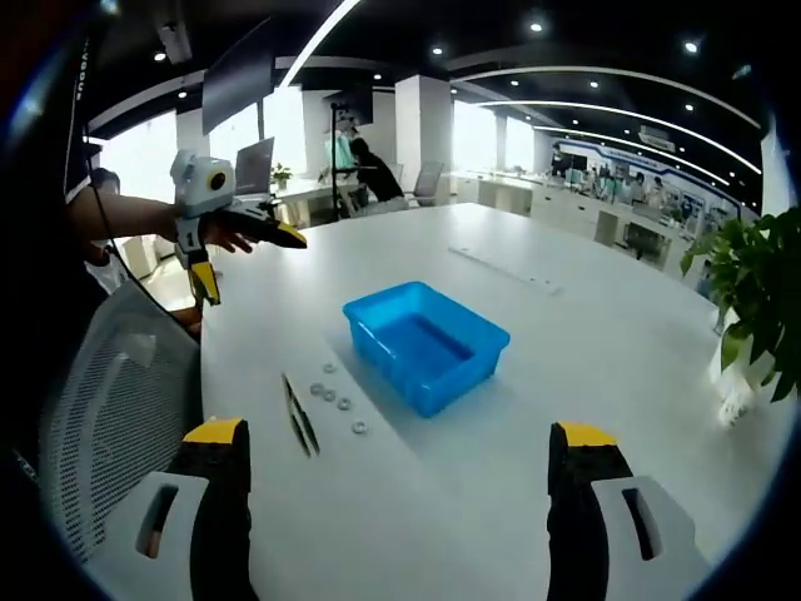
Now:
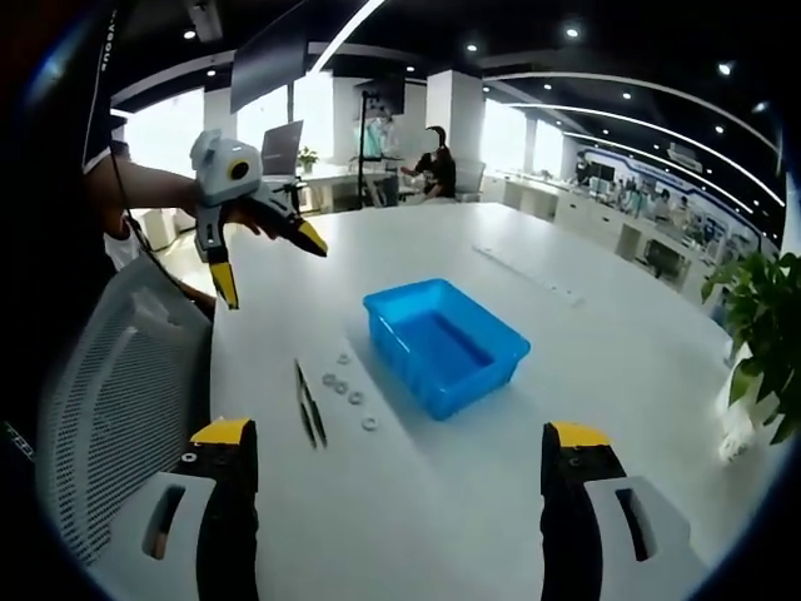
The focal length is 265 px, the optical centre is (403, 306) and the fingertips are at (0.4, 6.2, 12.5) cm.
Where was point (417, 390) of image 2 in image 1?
[402, 390]
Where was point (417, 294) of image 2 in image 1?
[396, 299]
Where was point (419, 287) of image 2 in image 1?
[398, 291]
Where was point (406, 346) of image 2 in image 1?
[388, 349]
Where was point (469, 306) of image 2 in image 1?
[449, 305]
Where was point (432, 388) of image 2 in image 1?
[417, 387]
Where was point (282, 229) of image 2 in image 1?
[260, 234]
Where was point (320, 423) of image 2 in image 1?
[311, 432]
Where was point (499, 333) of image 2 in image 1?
[480, 328]
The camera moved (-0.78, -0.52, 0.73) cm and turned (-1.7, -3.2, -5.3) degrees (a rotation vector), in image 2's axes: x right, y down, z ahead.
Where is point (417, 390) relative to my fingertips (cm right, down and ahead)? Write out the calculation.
Match in image 1: (402, 390)
Lens distortion: small
With the camera's turn undone = (402, 390) rotated by (1.7, 3.2, 5.3) degrees = (409, 382)
Disparity in x = 409 - 417 = -8 px, too small to triangulate
Depth ≈ 24.9 cm
Right of the camera ≈ 1.4 cm
Down from the camera ≈ 8.2 cm
From the fingertips = (right, down, depth) - fingertips = (1.4, 8.2, 24.9) - (0.4, 6.2, 12.5) = (1.0, 2.0, 12.4) cm
Would closing now pinch that exact spot? no
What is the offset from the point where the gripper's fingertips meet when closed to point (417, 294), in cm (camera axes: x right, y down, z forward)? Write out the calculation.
Match in image 1: (396, 299)
Lens distortion: small
With the camera's turn undone = (396, 299) rotated by (1.7, 3.2, 5.3) degrees = (412, 291)
Disparity in x = 412 - 417 = -5 px, too small to triangulate
Depth ≈ 35.0 cm
Right of the camera = (x - centre x) × depth / focal length = (417 - 403) × 35.0 / 265 = 1.8 cm
Down from the camera = (y - centre y) × depth / focal length = (294 - 306) × 35.0 / 265 = -1.6 cm
From the fingertips = (right, down, depth) - fingertips = (1.8, -1.6, 35.0) - (0.4, 6.2, 12.5) = (1.4, -7.8, 22.5) cm
Would closing now pinch that exact spot? no
